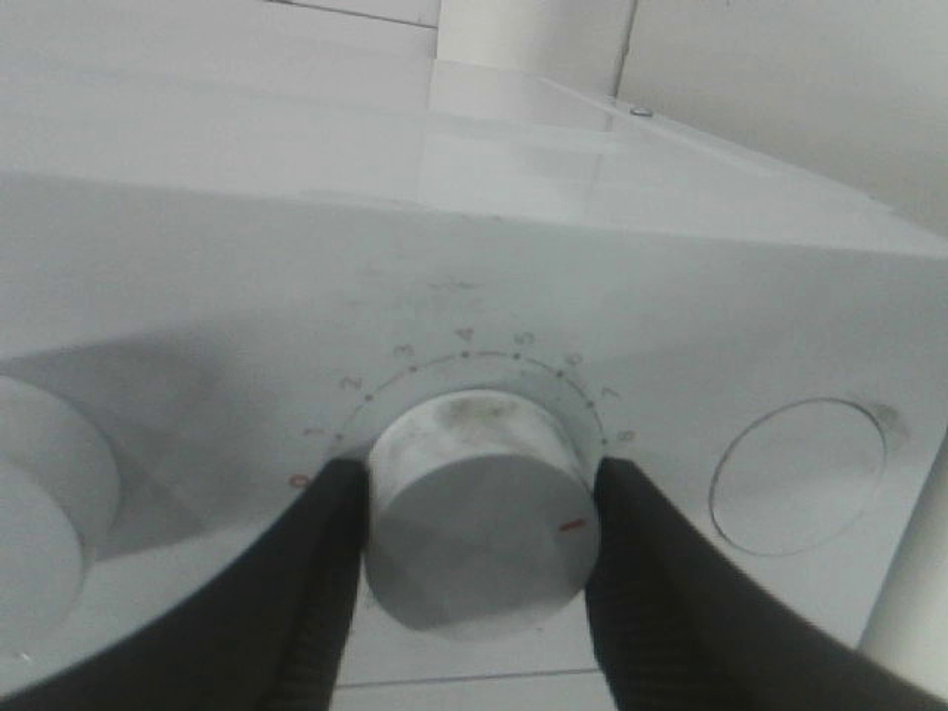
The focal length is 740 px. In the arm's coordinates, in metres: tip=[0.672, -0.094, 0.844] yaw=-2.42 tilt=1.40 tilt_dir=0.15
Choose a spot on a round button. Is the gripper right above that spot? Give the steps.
Round button: pixel (800, 476)
Going straight down, the gripper lands at: (733, 518)
Gap right in the image ≈ 0.003 m
Gap up in the image ≈ 0.008 m
Image right, in the arm's axes = (cos(yaw), sin(yaw)) = (cos(-2.42), sin(-2.42)) = (-0.751, -0.661)
Image up, in the arm's axes = (-sin(yaw), cos(yaw)) = (0.661, -0.751)
Move = gap right × image right + gap up × image up = 0.003 × (-0.751, -0.661) + 0.008 × (0.661, -0.751) = (0.003, -0.008) m
Goal = tip + move = (0.672, -0.094) + (0.003, -0.008) = (0.675, -0.102) m
Length of the move = √(0.003² + (-0.008)²) = 0.009 m
Lined up (within 0.02 m)? 0.009 < 0.02, so yes
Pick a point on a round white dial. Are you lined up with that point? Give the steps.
Round white dial: pixel (476, 526)
Going straight down, the gripper lands at: (733, 518)
Gap right in the image ≈ 0.016 m (as if seen from straight overhead; perspective puts the point's pixel left of the landing spot)
Gap up in the image ≈ 0.000 m
Image right, in the arm's axes = (cos(yaw), sin(yaw)) = (cos(-2.42), sin(-2.42)) = (-0.751, -0.661)
Image up, in the arm's axes = (-sin(yaw), cos(yaw)) = (0.661, -0.751)
Move = gap right × image right + gap up × image up = 0.016 × (-0.751, -0.661) + 0.000 × (0.661, -0.751) = (-0.012, -0.011) m
Goal = tip + move = (0.672, -0.094) + (-0.012, -0.011) = (0.660, -0.105) m
Length of the move = √((-0.012)² + (-0.011)²) = 0.016 m
Lined up (within 0.02 m)? 0.016 < 0.02, so yes
